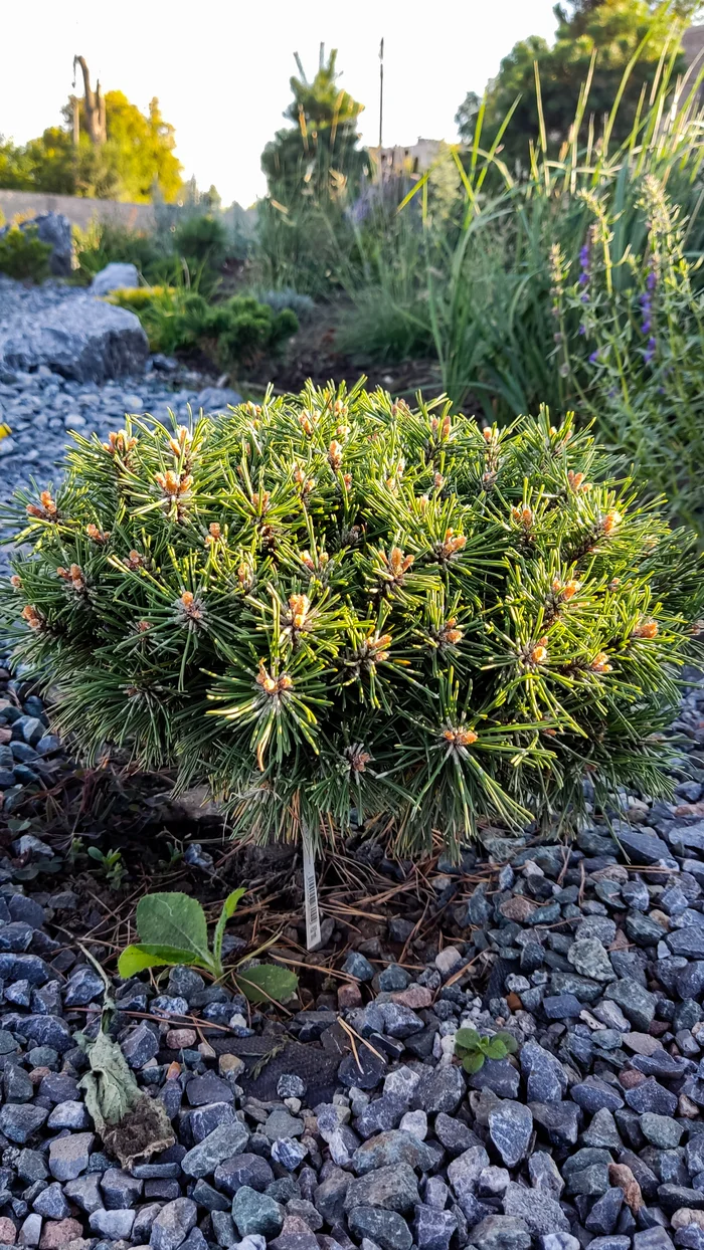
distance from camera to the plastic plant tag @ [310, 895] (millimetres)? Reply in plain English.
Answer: 816 mm.
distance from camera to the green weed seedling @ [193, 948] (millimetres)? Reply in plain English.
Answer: 789 mm.
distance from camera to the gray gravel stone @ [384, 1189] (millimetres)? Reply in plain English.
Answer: 700 mm.
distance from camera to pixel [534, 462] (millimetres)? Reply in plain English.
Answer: 820 mm.
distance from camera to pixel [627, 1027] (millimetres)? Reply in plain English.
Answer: 780 mm.
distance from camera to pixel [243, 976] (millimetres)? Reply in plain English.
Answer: 804 mm.
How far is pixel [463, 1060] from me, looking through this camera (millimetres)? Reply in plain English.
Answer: 761 mm from the camera.
